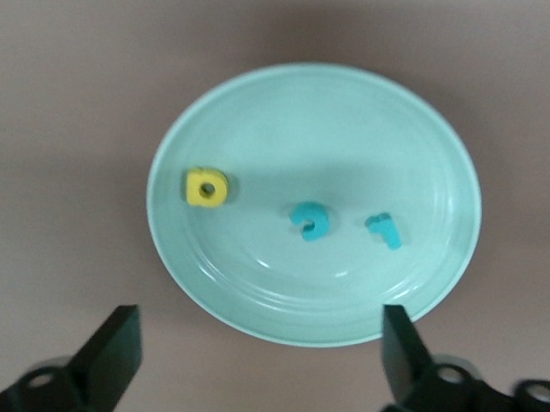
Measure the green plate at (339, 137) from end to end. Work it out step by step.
Real size ≈ 19.4 cm
Edges: (147, 204), (480, 204)
Size in pixels = 480 - 147 = 333 px
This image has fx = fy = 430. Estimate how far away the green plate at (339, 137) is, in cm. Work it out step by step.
Distance from the camera = focal length * real size / size in pixels = 430 * 19.4 / 333 = 25.1 cm
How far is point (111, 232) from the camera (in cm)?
30.5
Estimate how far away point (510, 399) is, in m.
0.103
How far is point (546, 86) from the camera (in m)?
0.240
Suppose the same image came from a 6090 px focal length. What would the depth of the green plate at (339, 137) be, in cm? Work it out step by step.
Distance from the camera = focal length * real size / size in pixels = 6090 * 19.4 / 333 = 354.8 cm
